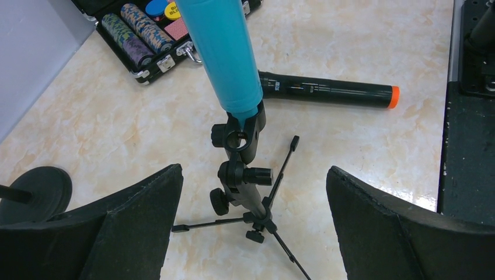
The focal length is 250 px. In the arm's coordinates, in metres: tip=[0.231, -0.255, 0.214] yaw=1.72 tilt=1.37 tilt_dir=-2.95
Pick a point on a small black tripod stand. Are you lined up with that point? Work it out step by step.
Small black tripod stand: pixel (239, 177)
Spot straight below the gripper: (254, 178)
Offset right in the picture ≈ -0.009 m
Offset up in the picture ≈ 0.000 m
Picture right, in the arm's axes = (cos(yaw), sin(yaw)) = (cos(1.72), sin(1.72)) = (-0.149, 0.989)
Picture up, in the arm's axes = (-sin(yaw), cos(yaw)) = (-0.989, -0.149)
Move = offset right × picture right + offset up × picture up = -0.009 × (-0.149, 0.989) + 0.000 × (-0.989, -0.149) = (0.001, -0.009) m
Goal = tip + move = (0.231, -0.255) + (0.001, -0.009) = (0.232, -0.264) m
Distance to move = √(0.001² + (-0.009)²) = 0.009 m
Lined up (within 0.02 m)? 0.009 < 0.02, so yes
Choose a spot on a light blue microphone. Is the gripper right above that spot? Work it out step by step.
Light blue microphone: pixel (213, 18)
Spot straight below the gripper: (254, 178)
Offset right in the picture ≈ -0.007 m
Offset up in the picture ≈ 0.060 m
Picture right, in the arm's axes = (cos(yaw), sin(yaw)) = (cos(1.72), sin(1.72)) = (-0.149, 0.989)
Picture up, in the arm's axes = (-sin(yaw), cos(yaw)) = (-0.989, -0.149)
Move = offset right × picture right + offset up × picture up = -0.007 × (-0.149, 0.989) + 0.060 × (-0.989, -0.149) = (-0.058, -0.016) m
Goal = tip + move = (0.231, -0.255) + (-0.058, -0.016) = (0.173, -0.271) m
Distance to move = √((-0.058)² + (-0.016)²) = 0.060 m
Lined up (within 0.02 m)? 0.060 ≥ 0.02, so no
